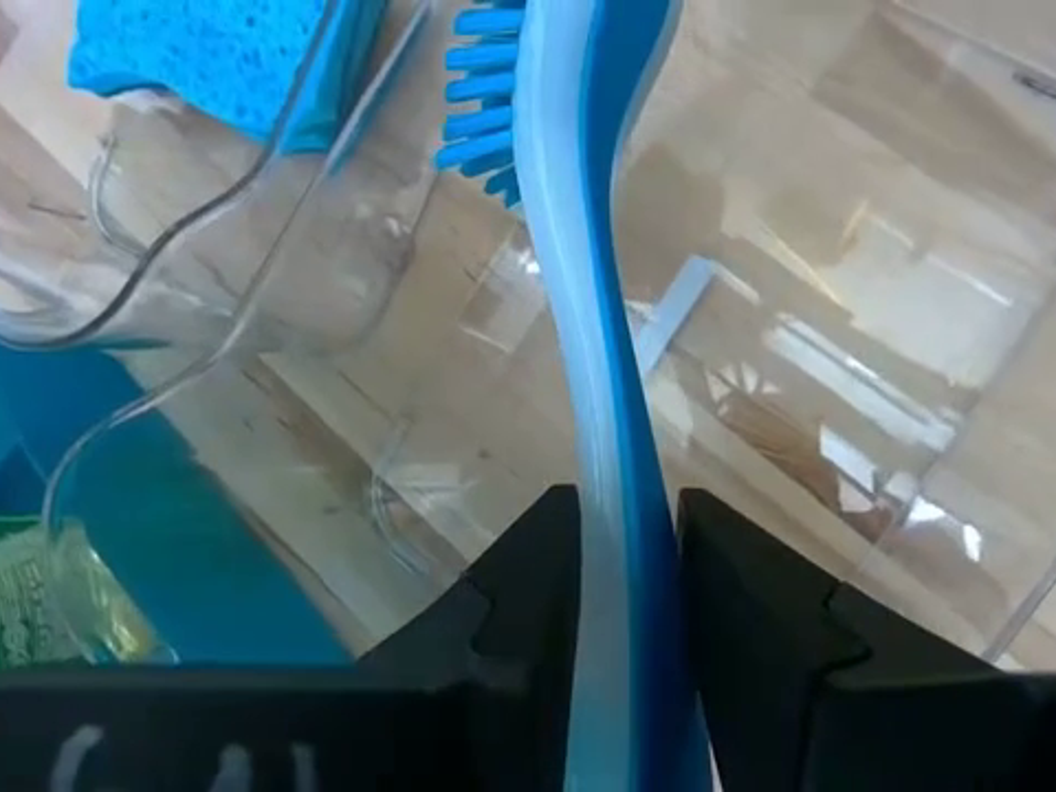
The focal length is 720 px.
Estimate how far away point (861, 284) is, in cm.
21.5
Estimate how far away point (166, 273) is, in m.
0.285
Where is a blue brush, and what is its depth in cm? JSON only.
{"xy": [641, 700], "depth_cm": 8.9}
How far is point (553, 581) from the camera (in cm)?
7.4
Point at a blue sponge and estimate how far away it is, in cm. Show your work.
Pixel: (214, 51)
Endpoints: (69, 75), (359, 75)
Size in the image = 359 - 69 = 290 px
True size ~ 10.5 cm
Depth = focal length * true size / size in the image = 720 * 10.5 / 290 = 26.1 cm
